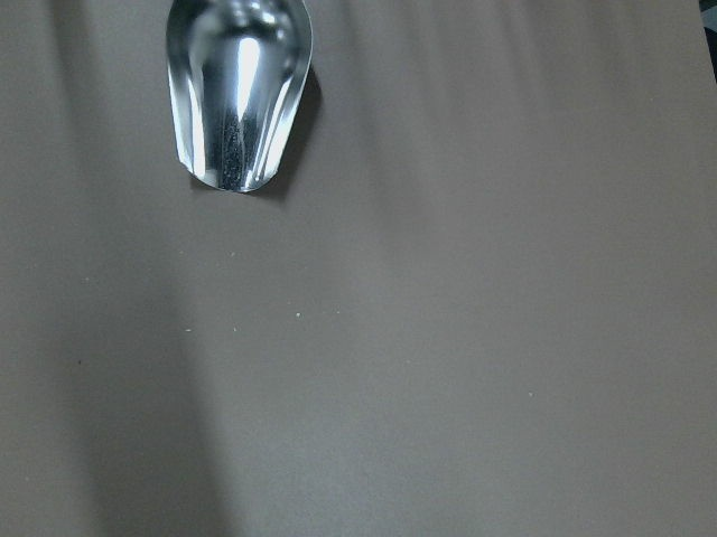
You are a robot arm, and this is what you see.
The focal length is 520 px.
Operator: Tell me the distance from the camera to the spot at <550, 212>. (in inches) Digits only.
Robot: 16.0
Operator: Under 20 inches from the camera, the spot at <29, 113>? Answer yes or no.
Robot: yes
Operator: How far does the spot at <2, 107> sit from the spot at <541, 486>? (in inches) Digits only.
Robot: 19.0
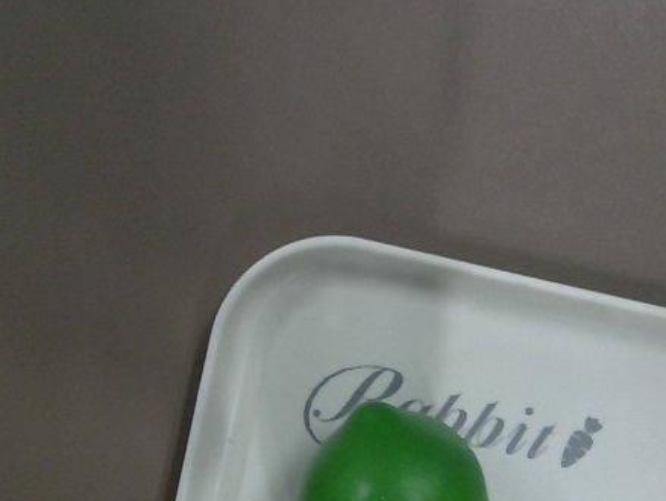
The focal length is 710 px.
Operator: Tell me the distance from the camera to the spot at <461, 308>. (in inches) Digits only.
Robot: 8.2
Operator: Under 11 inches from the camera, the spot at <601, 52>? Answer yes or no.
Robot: yes
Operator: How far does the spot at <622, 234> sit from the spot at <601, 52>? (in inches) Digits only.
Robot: 2.1
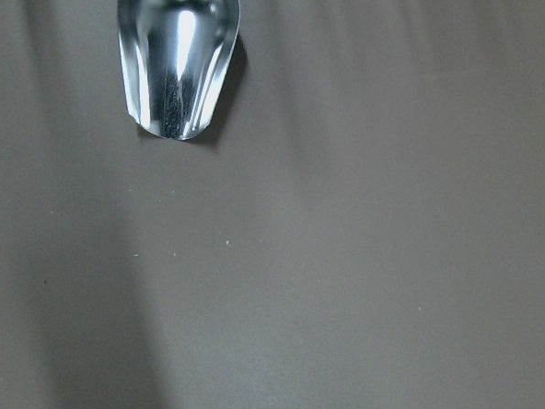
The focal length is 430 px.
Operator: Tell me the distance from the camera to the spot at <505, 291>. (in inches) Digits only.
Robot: 15.9
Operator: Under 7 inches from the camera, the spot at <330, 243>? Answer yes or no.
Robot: no
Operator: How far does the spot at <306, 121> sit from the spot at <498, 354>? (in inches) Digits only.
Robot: 11.2
